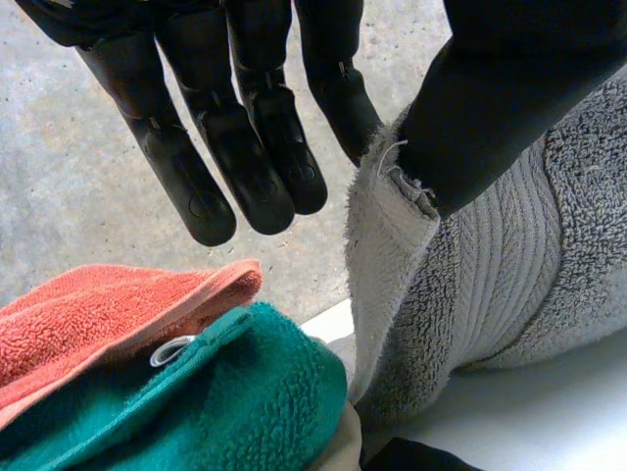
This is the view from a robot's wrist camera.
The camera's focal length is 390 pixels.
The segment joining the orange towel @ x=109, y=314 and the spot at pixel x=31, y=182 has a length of 45.4 cm.
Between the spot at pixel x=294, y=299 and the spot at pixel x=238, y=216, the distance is 15.4 cm.
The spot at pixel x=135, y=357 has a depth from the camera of 17.0 cm.
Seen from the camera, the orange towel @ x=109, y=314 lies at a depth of 18.5 cm.
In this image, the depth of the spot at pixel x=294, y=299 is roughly 59.7 cm.
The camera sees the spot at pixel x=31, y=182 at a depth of 51.9 cm.
